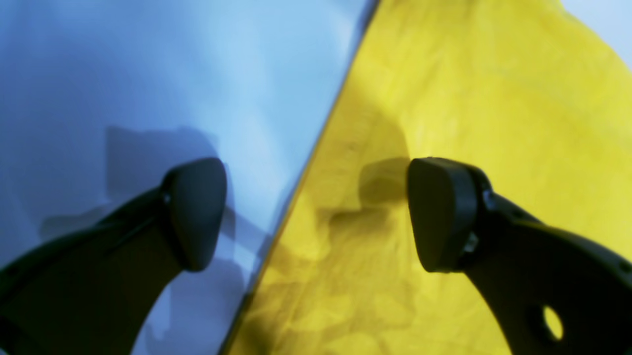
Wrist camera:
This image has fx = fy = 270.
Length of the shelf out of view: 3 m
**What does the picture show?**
Two dark gripper fingers are over a piece of yellow cloth lying on a pale blue surface.

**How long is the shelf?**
3 m

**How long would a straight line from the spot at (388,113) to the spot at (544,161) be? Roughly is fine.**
81 millimeters

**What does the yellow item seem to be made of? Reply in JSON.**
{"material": "fabric"}

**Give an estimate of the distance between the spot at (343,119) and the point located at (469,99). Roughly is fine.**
59 millimeters

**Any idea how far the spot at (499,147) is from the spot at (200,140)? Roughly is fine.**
139 millimeters

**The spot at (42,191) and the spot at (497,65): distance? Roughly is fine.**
216 millimeters

